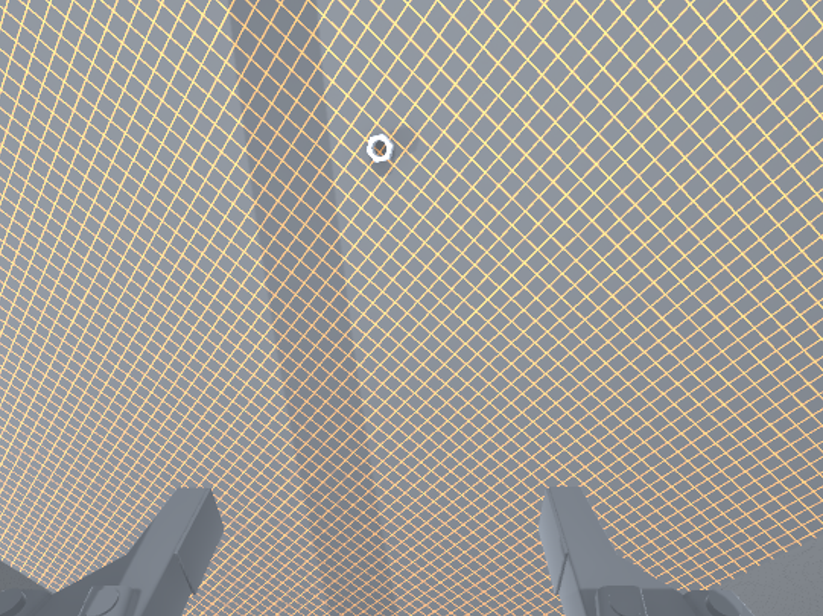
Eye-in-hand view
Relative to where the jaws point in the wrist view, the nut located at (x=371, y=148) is 2 in up.
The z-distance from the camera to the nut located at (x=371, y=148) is 10 in.
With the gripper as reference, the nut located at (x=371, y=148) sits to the left.
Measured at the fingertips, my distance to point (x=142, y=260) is 12 in.
